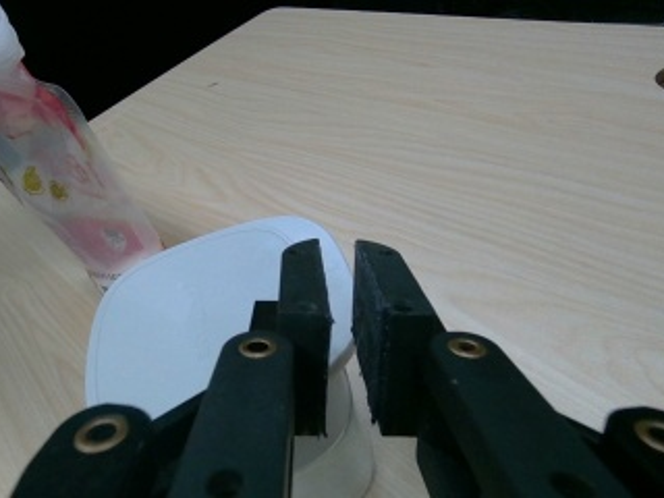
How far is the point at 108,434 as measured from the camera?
57mm

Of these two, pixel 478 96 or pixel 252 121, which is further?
pixel 252 121

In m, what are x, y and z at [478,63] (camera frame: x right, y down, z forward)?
(0.138, -0.177, 0.439)

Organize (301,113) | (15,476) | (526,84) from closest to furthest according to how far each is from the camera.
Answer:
1. (15,476)
2. (526,84)
3. (301,113)

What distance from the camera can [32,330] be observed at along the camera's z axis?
0.31 metres

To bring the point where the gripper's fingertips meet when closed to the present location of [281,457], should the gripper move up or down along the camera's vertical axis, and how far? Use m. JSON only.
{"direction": "down", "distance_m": 0.017}

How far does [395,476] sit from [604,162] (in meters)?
0.25

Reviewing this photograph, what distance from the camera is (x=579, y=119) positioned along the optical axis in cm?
35.3

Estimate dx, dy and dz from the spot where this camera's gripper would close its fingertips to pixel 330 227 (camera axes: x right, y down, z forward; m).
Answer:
(-0.002, -0.022, 0.211)

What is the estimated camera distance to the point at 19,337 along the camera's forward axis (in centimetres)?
30.7

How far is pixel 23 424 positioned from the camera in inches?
10.11

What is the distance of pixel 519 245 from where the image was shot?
0.28m

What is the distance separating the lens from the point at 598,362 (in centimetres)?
22.5

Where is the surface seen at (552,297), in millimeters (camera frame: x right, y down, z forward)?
(119, 26, 253)

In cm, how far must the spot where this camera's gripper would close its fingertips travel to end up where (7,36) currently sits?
13.8

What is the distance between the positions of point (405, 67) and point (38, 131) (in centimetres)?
37.4

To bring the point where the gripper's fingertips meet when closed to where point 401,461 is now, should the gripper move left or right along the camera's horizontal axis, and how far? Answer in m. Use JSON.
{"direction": "right", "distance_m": 0.031}

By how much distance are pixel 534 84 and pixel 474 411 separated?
405 millimetres

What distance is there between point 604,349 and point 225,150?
1.107ft

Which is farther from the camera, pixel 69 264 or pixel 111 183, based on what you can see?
pixel 69 264

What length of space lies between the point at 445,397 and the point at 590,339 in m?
0.20

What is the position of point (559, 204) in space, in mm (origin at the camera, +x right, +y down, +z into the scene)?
(144, -29, 299)

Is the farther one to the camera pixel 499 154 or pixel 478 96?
pixel 478 96

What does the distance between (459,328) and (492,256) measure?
57mm

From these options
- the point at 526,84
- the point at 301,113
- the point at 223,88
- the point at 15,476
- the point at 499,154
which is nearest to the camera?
the point at 15,476

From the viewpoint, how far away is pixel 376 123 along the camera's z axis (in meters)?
0.40

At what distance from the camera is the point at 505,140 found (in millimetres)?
352
